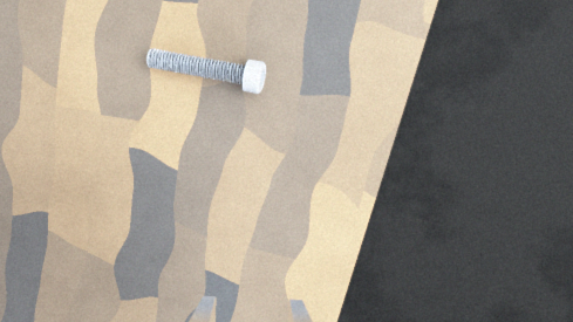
Q: Distance of the bolt at (210, 68) from the lens (inches)?
A: 8.2 inches
Q: What's the camera depth reading for the spot at (34, 182) (inches)?
A: 9.6 inches
Q: Is the spot at (154, 35) less than 10 inches from the camera? Write 1 for yes and 0 for no.
A: 1
Q: Could you estimate how far the spot at (168, 42) is from the camera (inches)?
A: 8.5 inches
Q: How far away from the viewer does the spot at (177, 191) sit (inches)?
A: 9.2 inches
Q: From this vantage point, how far off is the spot at (77, 80) (inches)?
A: 8.9 inches
